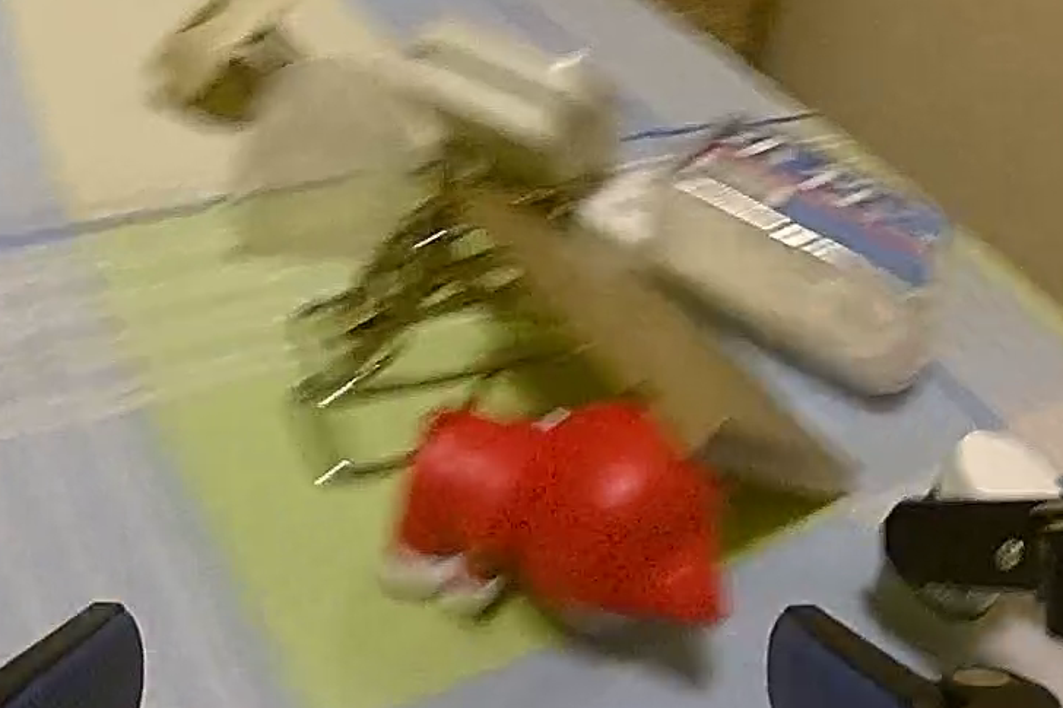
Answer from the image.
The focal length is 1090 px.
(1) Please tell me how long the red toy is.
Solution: Approximately 6.1 cm.
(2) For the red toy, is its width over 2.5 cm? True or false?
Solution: True.
